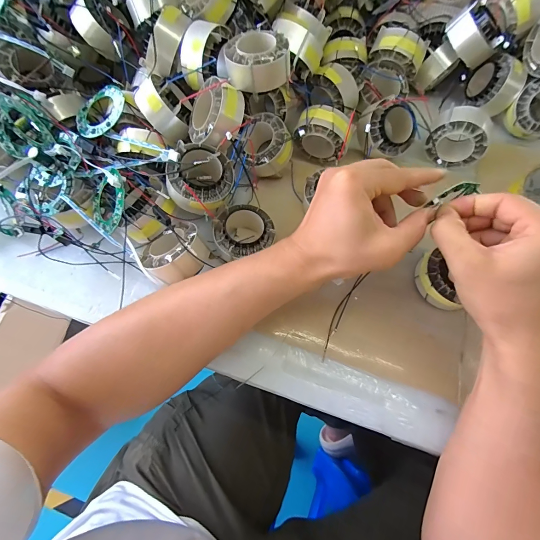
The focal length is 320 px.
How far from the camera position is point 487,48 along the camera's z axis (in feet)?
1.259

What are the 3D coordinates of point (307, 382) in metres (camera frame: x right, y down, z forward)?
(0.038, 0.111, 0.314)

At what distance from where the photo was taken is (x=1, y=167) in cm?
35.2

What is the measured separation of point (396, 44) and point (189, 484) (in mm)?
605

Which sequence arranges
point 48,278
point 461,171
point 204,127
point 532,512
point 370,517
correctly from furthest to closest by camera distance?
point 370,517 > point 461,171 > point 48,278 > point 204,127 > point 532,512

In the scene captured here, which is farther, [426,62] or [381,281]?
[426,62]

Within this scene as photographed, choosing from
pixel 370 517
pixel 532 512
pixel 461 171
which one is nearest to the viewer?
pixel 532 512

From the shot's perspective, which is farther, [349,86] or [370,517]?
[370,517]

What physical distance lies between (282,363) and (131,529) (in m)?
0.223

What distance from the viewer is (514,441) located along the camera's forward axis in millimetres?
234

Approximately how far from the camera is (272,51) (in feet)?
1.017

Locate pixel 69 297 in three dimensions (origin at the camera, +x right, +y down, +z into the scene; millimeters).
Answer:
(-221, 31, 349)

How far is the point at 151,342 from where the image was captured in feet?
0.861

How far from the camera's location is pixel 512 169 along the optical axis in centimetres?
43.5

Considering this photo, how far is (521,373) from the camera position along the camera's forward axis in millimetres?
230

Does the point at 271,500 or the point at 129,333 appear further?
the point at 271,500

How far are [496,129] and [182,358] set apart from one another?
0.487m

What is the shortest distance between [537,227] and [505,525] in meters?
0.215

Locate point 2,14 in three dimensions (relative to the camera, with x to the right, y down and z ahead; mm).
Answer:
(-295, -282, 349)

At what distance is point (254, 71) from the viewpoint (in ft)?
1.007

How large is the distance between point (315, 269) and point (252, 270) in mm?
52

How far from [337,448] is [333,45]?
0.927 m

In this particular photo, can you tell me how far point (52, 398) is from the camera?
24.0 cm
